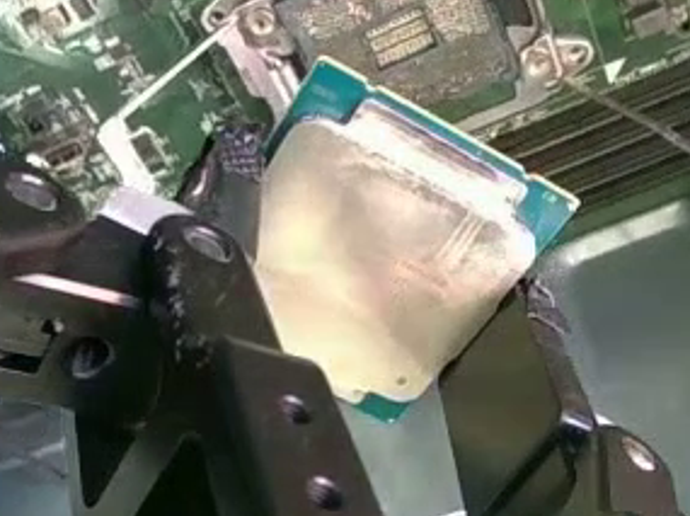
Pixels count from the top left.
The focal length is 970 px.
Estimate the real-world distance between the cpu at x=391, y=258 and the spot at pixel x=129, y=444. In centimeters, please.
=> 5.4 cm
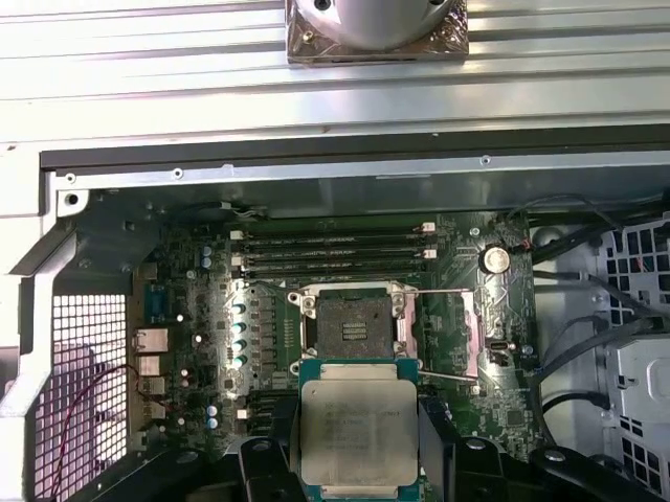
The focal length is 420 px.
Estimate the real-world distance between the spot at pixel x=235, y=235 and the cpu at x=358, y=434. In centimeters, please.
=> 19.9 cm
